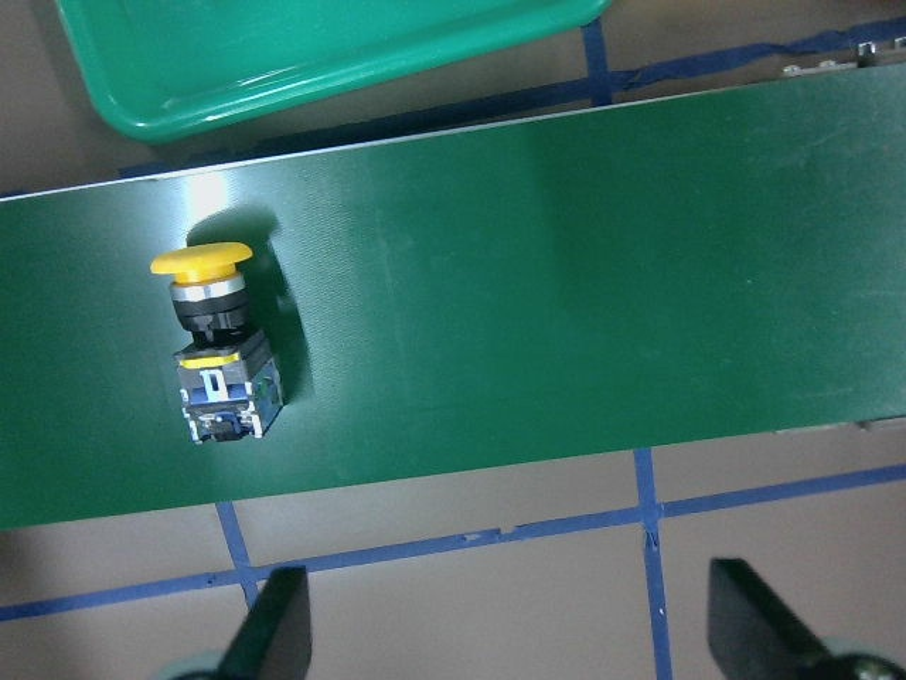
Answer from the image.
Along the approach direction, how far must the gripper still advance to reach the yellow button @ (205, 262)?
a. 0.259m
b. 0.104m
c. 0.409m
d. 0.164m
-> b.
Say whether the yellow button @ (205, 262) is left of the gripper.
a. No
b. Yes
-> b.
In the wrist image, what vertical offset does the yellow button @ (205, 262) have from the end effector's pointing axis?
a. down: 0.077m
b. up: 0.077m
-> b.
